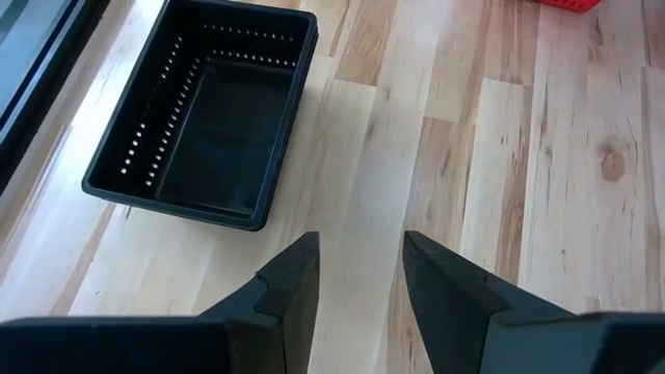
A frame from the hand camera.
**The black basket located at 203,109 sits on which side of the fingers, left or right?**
left

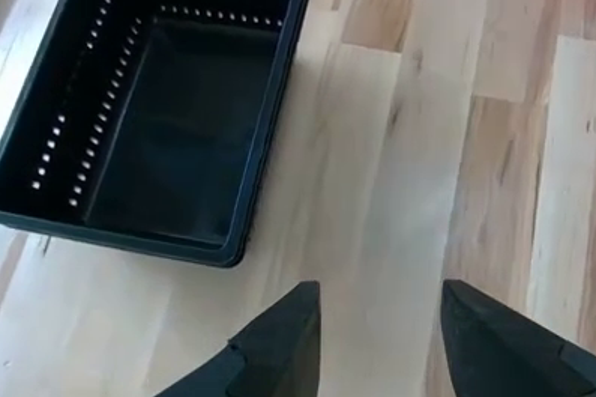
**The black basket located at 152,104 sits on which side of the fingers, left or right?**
left

